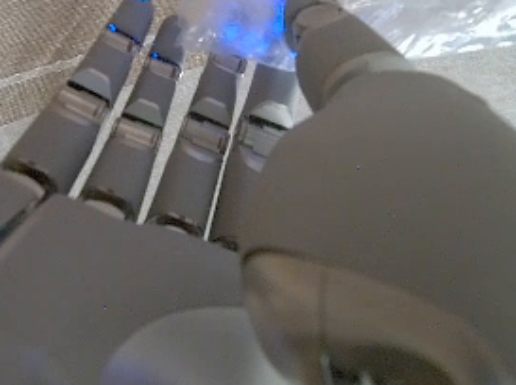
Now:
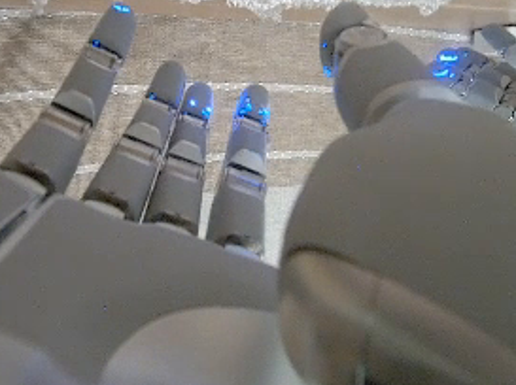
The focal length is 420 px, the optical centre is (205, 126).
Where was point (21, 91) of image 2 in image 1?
out of view
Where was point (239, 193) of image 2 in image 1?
moved
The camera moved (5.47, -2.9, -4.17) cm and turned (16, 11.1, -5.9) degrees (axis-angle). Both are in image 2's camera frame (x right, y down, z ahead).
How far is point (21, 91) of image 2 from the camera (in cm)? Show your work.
Same point in image 1: out of view, so can't triangulate
Estimated depth ~ 59.5 cm
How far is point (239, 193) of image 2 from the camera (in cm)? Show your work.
Same point in image 1: it moved, so can't triangulate
Estimated depth ~ 11.2 cm
